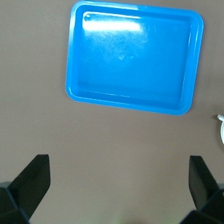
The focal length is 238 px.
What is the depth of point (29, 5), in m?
0.638
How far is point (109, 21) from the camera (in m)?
0.622
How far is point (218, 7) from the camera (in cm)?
59.1
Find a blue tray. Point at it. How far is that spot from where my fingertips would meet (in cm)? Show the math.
Where the fingertips would meet: at (119, 169), depth ≈ 16.4 cm
Blue tray: at (133, 104), depth ≈ 62.2 cm
Forward = object depth - fingertip depth = 62.2 - 16.4 = 45.8 cm
Right of the fingertips ≈ 0.9 cm
Down from the fingertips ≈ 0.4 cm
Straight-line distance = √(forward² + right² + down²) = √(45.8² + 0.9² + 0.4²) = 45.8 cm
